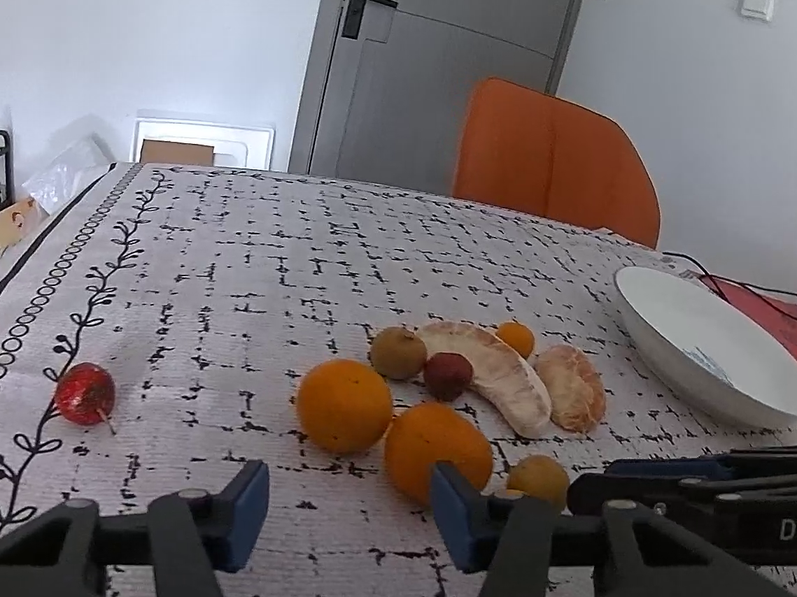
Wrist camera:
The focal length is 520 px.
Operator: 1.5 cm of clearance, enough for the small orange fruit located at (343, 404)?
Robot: No.
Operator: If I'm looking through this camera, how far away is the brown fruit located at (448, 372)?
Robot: 25.0 cm.
